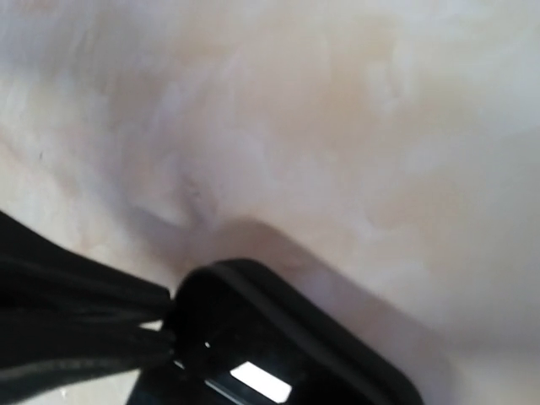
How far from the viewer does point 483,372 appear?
90 mm

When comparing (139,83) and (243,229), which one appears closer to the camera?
(243,229)

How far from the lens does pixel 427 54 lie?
0.101m

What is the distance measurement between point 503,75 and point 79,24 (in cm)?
18.2

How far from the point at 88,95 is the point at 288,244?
0.118 meters

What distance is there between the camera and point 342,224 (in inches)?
4.40

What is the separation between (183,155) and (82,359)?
7.6 cm

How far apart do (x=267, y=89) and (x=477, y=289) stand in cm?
8.0

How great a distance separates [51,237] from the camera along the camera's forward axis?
18.8cm

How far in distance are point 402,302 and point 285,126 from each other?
0.058m

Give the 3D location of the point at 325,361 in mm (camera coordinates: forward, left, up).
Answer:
(96, -14, -37)

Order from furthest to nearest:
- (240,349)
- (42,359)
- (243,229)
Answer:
1. (243,229)
2. (240,349)
3. (42,359)

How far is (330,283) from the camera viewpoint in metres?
0.113

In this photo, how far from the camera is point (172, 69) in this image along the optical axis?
0.150 metres

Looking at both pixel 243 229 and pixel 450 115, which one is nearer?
pixel 450 115

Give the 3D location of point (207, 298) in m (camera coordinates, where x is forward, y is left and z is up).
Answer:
(0.113, 0.016, -0.026)

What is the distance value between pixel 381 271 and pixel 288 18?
79 mm

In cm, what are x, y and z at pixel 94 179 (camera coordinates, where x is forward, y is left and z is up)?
(17.1, 7.1, 1.0)

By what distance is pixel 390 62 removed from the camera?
0.350ft

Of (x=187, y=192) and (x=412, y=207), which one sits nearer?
(x=412, y=207)

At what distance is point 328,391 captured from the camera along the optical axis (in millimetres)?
93

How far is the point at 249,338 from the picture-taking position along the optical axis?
10.5 centimetres

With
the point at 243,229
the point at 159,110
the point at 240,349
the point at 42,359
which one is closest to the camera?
the point at 42,359
